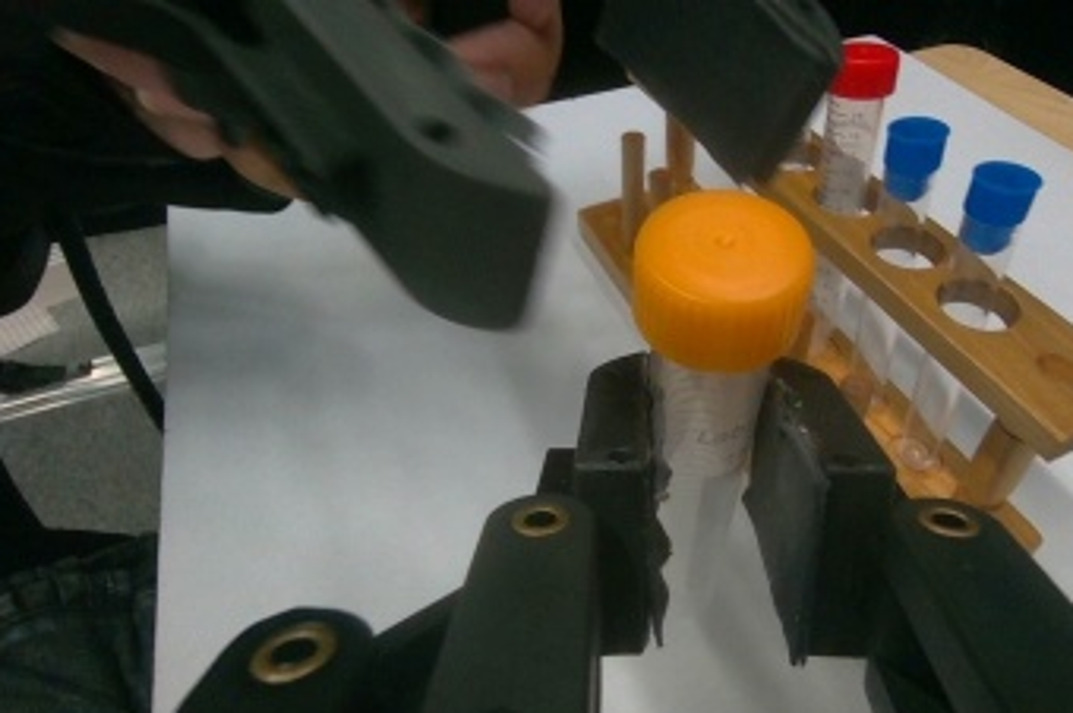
> Check the length of the blue cap at (919, 134). Use a full sentence.
Taking its longest dimension, the blue cap at (919, 134) measures about 2.2 cm.
> How wide does the blue cap at (919, 134) measure? Use a full sentence.
Width-wise, the blue cap at (919, 134) comes in at 1.5 cm.
> Between the blue cap at (919, 134) and the orange cap at (724, 250), how far is it? Use a full sentence.
Going straight from the orange cap at (724, 250) to the blue cap at (919, 134) covers 14.8 cm.
